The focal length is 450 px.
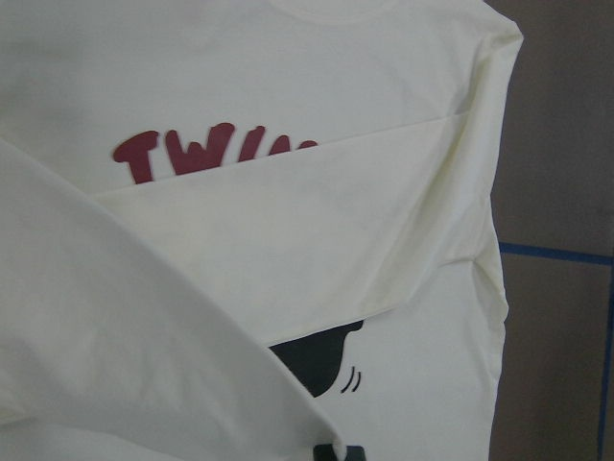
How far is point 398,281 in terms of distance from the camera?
1.226 ft

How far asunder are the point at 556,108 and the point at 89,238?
1.520ft

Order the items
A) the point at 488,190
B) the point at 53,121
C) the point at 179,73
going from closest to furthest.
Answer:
1. the point at 53,121
2. the point at 179,73
3. the point at 488,190

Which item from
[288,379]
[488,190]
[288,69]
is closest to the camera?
[288,379]

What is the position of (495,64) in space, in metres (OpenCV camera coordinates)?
(0.181, -0.162, 0.428)

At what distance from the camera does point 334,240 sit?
13.91 inches

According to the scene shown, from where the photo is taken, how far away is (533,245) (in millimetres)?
447

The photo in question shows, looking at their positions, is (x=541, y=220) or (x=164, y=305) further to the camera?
(x=541, y=220)

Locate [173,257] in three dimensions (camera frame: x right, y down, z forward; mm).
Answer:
(-92, 17, 306)

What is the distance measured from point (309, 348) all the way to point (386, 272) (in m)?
0.089

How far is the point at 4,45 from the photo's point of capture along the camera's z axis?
0.269 meters

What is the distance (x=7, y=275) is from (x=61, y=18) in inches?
7.00

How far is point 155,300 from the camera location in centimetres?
19.0

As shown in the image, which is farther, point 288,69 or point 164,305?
point 288,69

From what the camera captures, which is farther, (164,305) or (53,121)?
(53,121)

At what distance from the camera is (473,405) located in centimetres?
40.9

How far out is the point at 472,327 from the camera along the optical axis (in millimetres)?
411

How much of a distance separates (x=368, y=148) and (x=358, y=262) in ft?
0.313

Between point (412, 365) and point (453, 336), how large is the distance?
5.0 cm

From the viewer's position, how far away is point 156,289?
0.190 meters

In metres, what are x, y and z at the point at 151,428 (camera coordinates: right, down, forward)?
(-0.066, 0.083, 0.189)

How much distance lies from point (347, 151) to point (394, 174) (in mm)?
48

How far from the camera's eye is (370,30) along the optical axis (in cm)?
37.3
